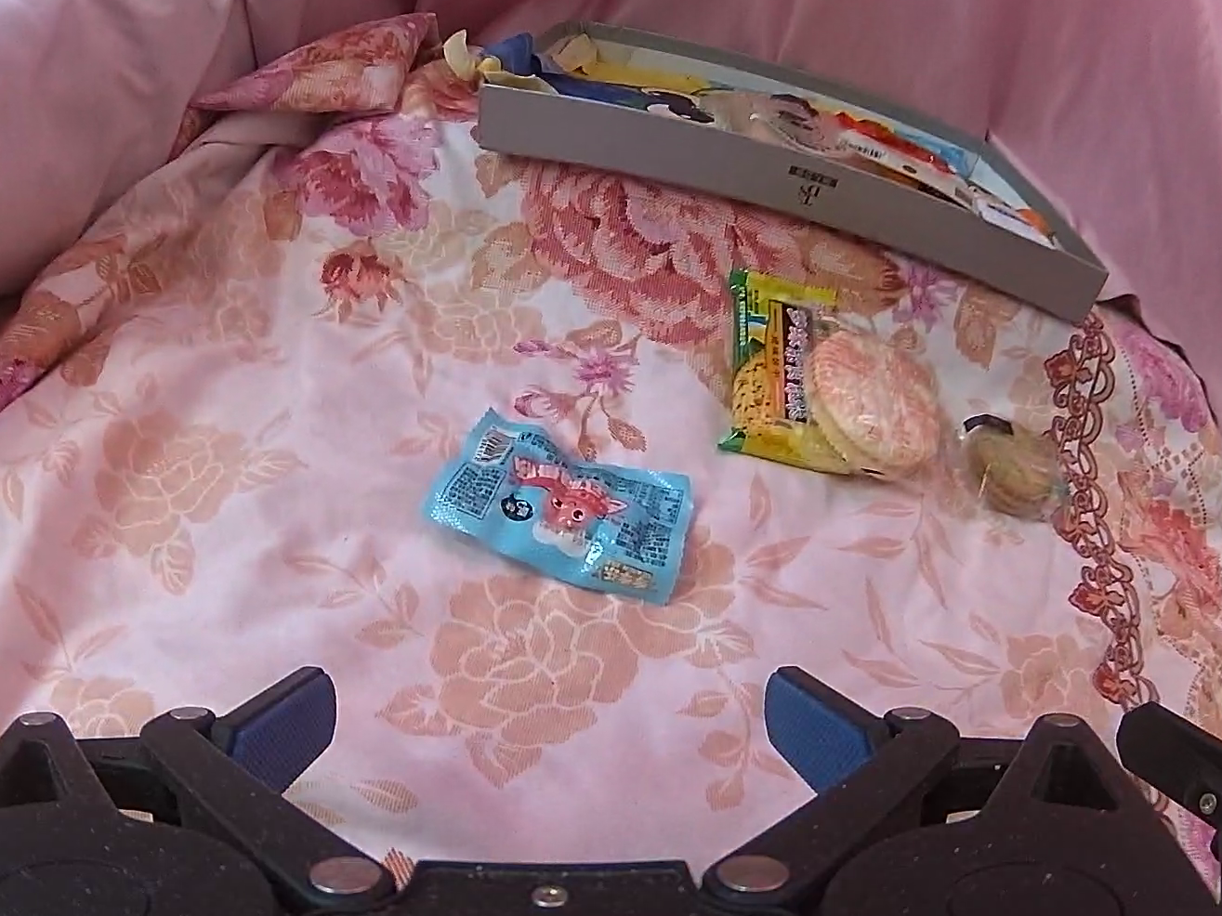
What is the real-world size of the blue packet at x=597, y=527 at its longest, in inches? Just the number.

3.5

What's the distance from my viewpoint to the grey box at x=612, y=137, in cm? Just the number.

29.9

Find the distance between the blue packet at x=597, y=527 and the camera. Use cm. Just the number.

24.2

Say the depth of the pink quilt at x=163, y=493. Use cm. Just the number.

22.9

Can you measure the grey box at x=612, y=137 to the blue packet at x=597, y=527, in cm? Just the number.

19.2

